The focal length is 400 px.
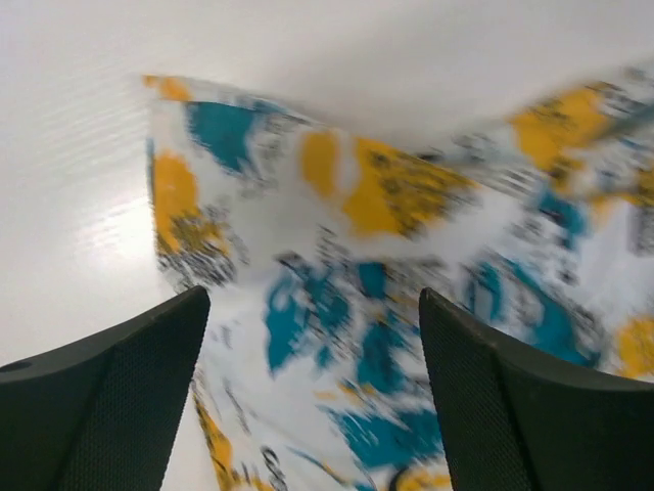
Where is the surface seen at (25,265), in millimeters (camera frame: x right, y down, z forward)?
(-179, 10, 235)

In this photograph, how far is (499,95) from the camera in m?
0.25

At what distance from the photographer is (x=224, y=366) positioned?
0.876 feet

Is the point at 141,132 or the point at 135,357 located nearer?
the point at 135,357

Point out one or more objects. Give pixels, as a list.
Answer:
- shorts (358, 256)

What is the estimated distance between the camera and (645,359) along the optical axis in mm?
306

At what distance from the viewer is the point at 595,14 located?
246 millimetres

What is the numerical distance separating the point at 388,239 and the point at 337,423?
0.455 ft

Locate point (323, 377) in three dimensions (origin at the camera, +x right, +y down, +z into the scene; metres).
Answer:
(-0.002, 0.089, 0.279)

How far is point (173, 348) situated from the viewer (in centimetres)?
11.6

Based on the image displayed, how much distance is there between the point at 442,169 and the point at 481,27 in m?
0.09

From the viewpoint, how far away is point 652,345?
0.30 m

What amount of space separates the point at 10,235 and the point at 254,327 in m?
0.15

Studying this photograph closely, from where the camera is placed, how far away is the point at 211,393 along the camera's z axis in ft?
0.89

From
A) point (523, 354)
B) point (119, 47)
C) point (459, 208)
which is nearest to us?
point (523, 354)

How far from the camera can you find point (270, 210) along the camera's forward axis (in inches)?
9.72

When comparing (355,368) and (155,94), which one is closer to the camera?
(155,94)

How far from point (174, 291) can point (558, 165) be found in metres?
0.26
